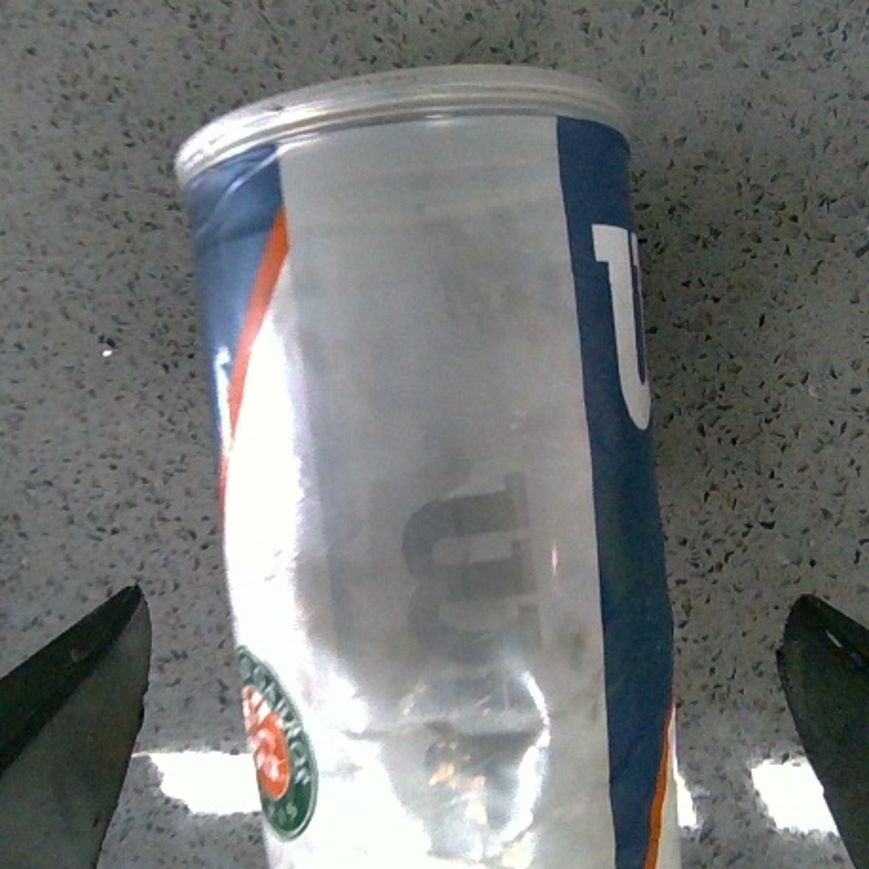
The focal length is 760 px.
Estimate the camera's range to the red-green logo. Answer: 0.113 m.
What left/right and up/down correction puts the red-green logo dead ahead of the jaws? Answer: Left: 0.025 m; down: 0.026 m.
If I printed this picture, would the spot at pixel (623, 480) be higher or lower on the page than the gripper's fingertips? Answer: Higher.
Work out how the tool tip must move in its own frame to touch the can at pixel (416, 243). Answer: Left: 0.005 m; up: 0.043 m; forward: 0.022 m.
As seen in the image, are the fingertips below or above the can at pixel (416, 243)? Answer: Below.
